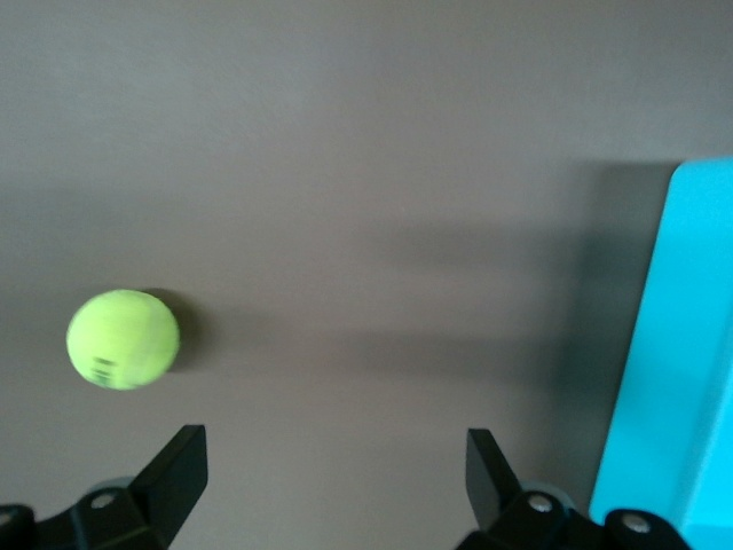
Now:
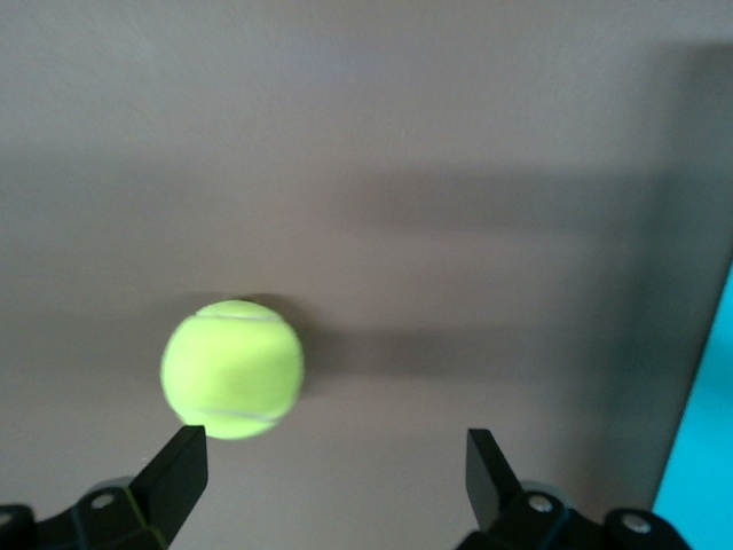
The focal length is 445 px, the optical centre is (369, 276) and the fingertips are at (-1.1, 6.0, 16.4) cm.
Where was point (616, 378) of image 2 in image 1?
[557, 385]
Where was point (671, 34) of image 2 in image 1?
[588, 155]
